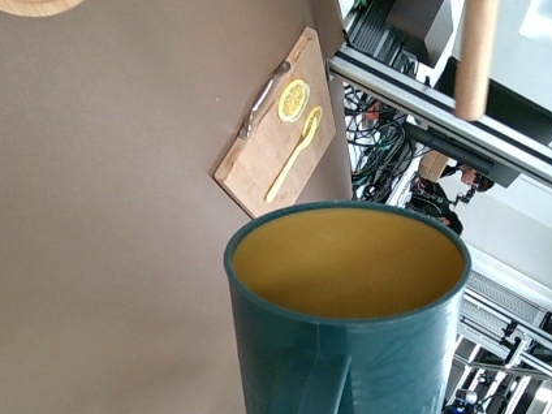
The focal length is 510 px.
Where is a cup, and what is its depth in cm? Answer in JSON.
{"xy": [346, 289], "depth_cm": 21.2}
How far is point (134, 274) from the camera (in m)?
0.590
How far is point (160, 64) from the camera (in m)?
0.443
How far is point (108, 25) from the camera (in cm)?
36.8
